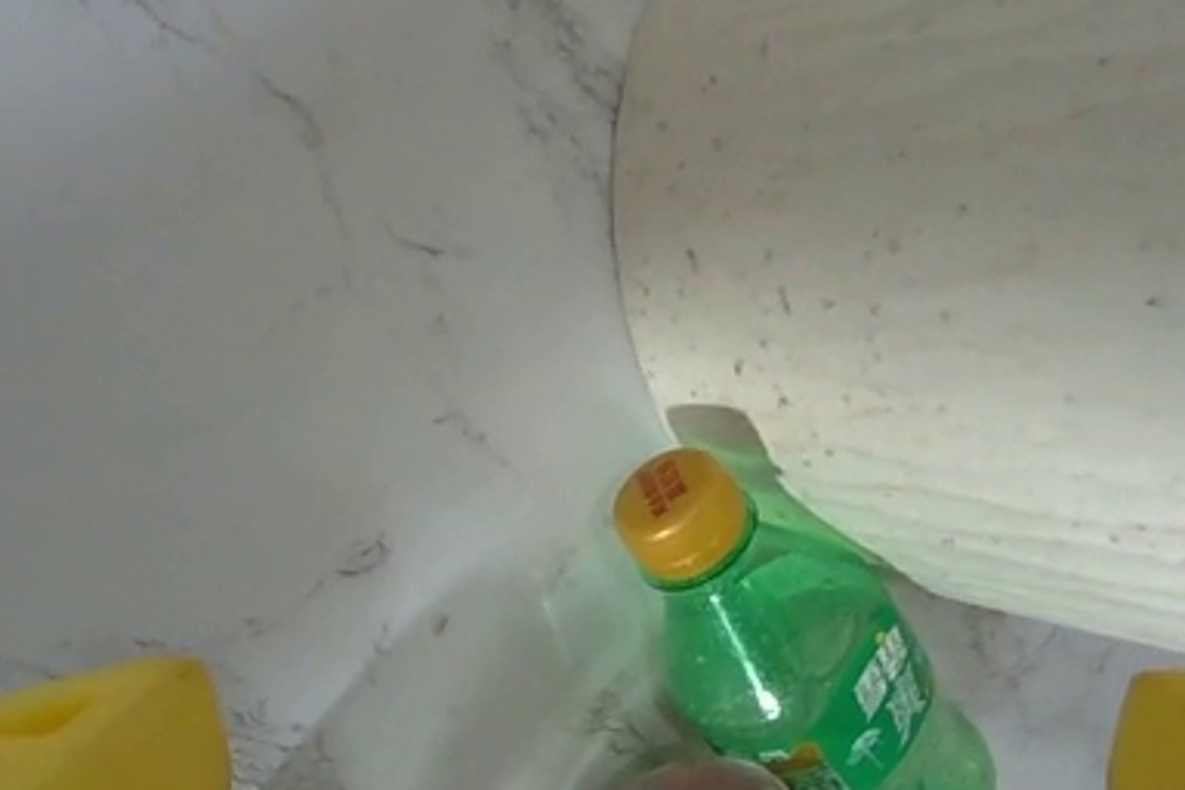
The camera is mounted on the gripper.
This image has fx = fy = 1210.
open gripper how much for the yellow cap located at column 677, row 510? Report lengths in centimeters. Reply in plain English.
Side to side, the width of the yellow cap located at column 677, row 510 is about 2.9 cm.

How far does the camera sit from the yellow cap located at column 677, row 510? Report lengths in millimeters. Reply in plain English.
The z-distance from the camera to the yellow cap located at column 677, row 510 is 281 mm.

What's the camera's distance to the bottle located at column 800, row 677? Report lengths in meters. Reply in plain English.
The z-distance from the camera to the bottle located at column 800, row 677 is 0.294 m.

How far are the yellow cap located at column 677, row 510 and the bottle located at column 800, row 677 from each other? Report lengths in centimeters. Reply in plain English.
The distance separating the yellow cap located at column 677, row 510 and the bottle located at column 800, row 677 is roughly 5.4 cm.

